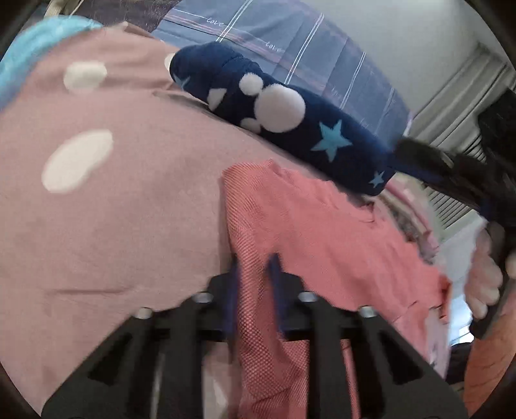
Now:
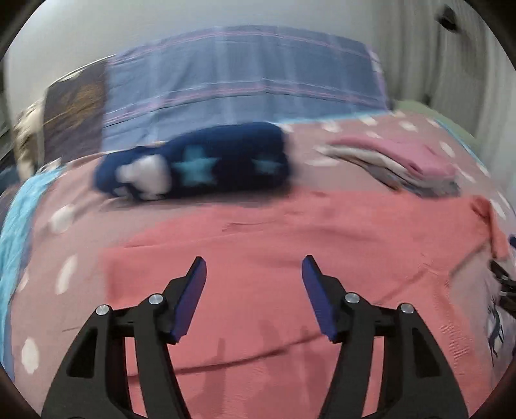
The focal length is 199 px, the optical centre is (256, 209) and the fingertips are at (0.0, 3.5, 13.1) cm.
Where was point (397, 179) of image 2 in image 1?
[417, 235]
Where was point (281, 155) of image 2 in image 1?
[386, 178]
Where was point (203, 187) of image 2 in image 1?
[316, 156]
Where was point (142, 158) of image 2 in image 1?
[277, 83]
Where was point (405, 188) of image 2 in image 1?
[416, 244]
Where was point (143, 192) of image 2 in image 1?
[251, 117]
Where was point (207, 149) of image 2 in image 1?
[344, 128]
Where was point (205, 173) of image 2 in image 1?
[333, 147]
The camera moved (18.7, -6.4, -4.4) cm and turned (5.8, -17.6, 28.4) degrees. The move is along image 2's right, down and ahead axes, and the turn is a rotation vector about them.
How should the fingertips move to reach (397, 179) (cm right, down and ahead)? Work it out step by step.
In image 1: (417, 235)
Lens distortion: too large to triangulate
Depth by eye ≈ 25.2 cm
Right of the camera ≈ 22.3 cm
Down from the camera ≈ -4.9 cm
Offset = (right, down, depth) − fingertips = (22.3, -4.9, 25.2) − (0.0, 3.5, 13.1) = (22.3, -8.4, 12.1) cm
Between the fingers? no
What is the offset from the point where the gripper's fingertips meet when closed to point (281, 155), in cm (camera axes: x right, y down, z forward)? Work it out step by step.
In image 1: (386, 178)
Lens distortion: too large to triangulate
Depth by eye ≈ 23.5 cm
Right of the camera ≈ 3.1 cm
Down from the camera ≈ -6.6 cm
Offset = (right, down, depth) − fingertips = (3.1, -6.6, 23.5) − (0.0, 3.5, 13.1) = (3.1, -10.1, 10.4) cm
Between the fingers? no
